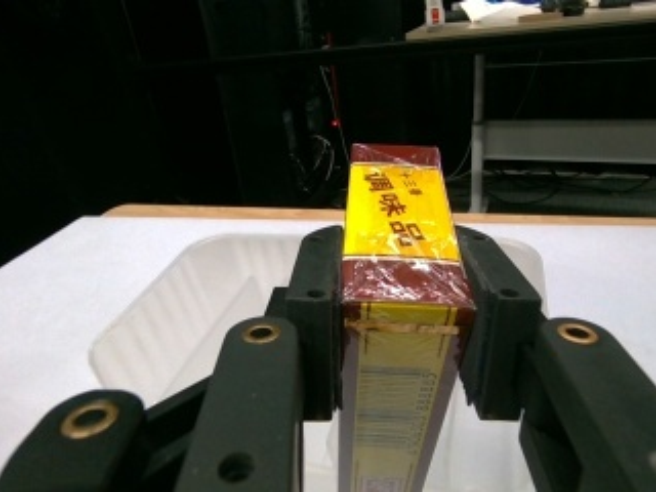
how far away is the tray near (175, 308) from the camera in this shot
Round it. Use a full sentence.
The tray near (175, 308) appears at a camera distance of 0.3 metres.
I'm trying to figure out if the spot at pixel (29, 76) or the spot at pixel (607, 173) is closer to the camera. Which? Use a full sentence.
Of the spot at pixel (607, 173) and the spot at pixel (29, 76), the one nearer the lens is the spot at pixel (29, 76).
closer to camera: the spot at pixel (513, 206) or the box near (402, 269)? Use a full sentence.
Between the spot at pixel (513, 206) and the box near (402, 269), the one closer to the camera is the box near (402, 269).
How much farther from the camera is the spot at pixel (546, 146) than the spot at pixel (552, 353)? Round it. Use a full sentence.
The camera's distance to the spot at pixel (546, 146) is greater than its distance to the spot at pixel (552, 353) by 1.5 metres.
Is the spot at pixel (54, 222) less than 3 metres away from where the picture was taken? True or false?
true
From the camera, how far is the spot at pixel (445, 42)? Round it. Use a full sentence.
In this image, the depth of the spot at pixel (445, 42) is roughly 1.0 metres.
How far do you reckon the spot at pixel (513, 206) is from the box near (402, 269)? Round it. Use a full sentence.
The segment joining the spot at pixel (513, 206) and the box near (402, 269) has a length of 1.9 metres.
